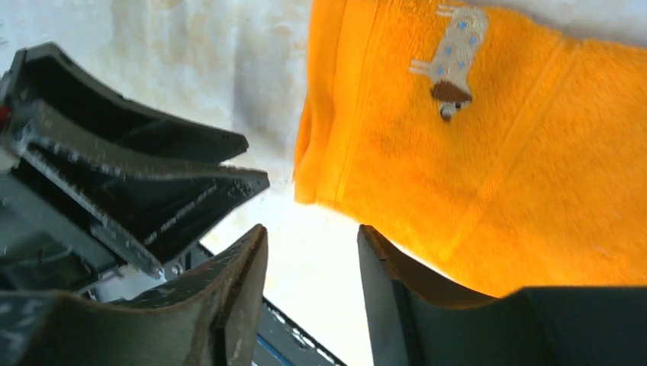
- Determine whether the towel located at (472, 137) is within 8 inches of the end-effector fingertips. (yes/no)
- Yes
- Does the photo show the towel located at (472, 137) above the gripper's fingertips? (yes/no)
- Yes
